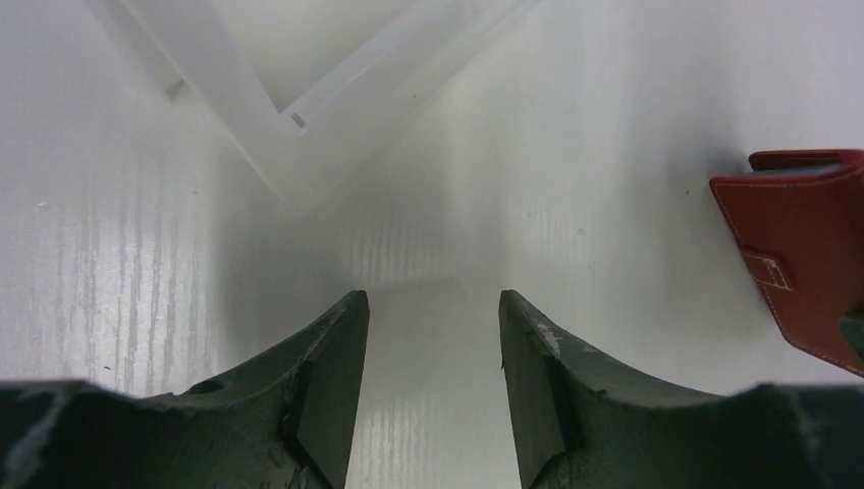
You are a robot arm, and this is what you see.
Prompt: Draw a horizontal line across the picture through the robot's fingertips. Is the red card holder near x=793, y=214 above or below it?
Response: Above.

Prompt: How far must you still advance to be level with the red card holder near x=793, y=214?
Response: Roughly 1.8in.

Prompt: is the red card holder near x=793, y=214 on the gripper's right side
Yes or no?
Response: Yes.

